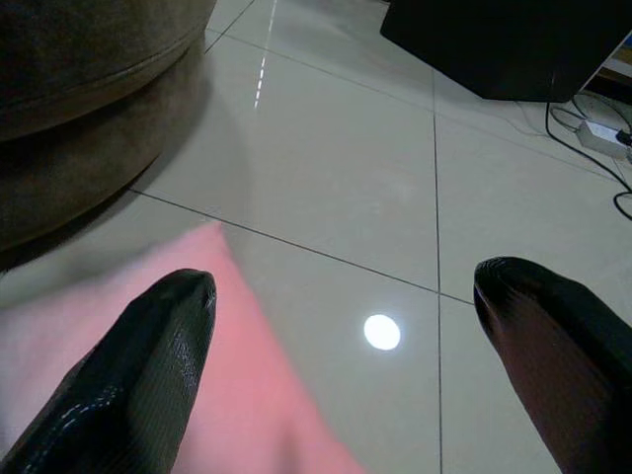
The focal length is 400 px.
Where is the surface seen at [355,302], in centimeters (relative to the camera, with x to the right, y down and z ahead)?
(5.9, 9.8, 57.9)

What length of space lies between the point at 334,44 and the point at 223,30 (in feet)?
0.98

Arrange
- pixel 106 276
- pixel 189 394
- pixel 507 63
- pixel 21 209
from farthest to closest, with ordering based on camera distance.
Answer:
pixel 507 63 → pixel 21 209 → pixel 106 276 → pixel 189 394

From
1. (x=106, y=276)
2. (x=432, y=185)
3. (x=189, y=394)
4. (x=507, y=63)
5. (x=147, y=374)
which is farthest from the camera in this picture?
(x=507, y=63)

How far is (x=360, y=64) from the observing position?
1.05 meters

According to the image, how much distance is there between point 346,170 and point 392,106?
293mm

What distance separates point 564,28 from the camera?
1014 mm

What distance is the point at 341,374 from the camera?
502 millimetres

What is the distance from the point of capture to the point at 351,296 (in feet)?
1.92

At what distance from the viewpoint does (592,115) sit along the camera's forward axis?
128.9cm

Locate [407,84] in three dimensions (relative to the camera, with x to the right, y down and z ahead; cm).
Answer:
(24.4, -39.5, 105.5)

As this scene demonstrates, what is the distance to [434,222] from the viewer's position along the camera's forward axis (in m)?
0.74

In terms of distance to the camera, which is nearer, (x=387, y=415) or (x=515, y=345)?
(x=515, y=345)

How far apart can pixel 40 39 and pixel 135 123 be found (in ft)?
0.60

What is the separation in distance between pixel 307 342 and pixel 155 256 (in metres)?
0.23

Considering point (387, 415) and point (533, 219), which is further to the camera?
point (533, 219)

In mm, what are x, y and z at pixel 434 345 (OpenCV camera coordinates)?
(169, 157, 569)

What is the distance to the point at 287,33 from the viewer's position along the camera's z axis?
105.7cm

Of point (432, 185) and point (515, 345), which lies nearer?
point (515, 345)

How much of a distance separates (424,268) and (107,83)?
0.51 metres

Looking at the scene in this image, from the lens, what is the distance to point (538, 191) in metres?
0.90

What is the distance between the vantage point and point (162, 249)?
1.320ft

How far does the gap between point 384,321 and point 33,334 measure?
16.23 inches
